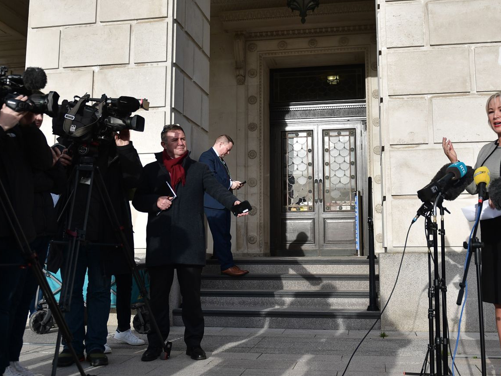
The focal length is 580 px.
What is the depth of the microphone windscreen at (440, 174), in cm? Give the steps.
Edges: (417, 195), (450, 163)
True size across the line of sight ≈ 23.5 cm
Apparent size = sqrt((450 - 417)^2 + (195 - 163)^2) = 46 px
Distance from the camera = focal length * true size / apparent size = 580 * 23.5 / 46 = 296.3 cm
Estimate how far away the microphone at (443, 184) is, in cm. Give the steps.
Edges: (422, 202), (463, 162)
True size across the line of sight ≈ 29.4 cm
Apparent size = sqrt((463 - 422)^2 + (202 - 162)^2) = 57 px
Distance from the camera = focal length * true size / apparent size = 580 * 29.4 / 57 = 299.2 cm
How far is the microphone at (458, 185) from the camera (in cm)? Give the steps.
Edges: (474, 169), (446, 199)
True size across the line of sight ≈ 22.1 cm
Apparent size = sqrt((474 - 446)^2 + (199 - 169)^2) = 41 px
Distance from the camera = focal length * true size / apparent size = 580 * 22.1 / 41 = 312.6 cm
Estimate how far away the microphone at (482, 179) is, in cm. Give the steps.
Edges: (481, 166), (481, 200)
True size across the line of sight ≈ 16.9 cm
Apparent size = 200 - 166 = 34 px
Distance from the camera = focal length * true size / apparent size = 580 * 16.9 / 34 = 288.3 cm
